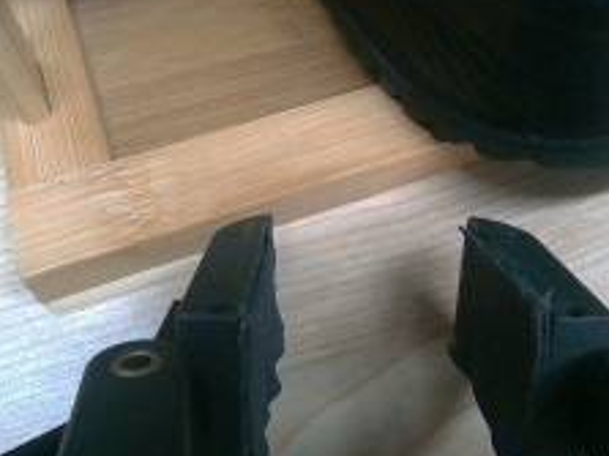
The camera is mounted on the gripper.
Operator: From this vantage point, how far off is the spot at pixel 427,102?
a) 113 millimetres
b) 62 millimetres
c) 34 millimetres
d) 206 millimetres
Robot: a
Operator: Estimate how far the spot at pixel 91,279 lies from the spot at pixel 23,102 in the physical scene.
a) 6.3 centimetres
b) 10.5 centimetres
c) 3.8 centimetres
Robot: c
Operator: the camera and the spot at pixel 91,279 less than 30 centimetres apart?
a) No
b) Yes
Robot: b
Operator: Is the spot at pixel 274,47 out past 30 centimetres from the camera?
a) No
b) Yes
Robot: a
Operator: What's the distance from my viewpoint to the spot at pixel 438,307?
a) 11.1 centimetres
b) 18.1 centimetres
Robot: a
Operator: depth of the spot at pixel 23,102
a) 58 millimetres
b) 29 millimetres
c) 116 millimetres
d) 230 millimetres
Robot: c
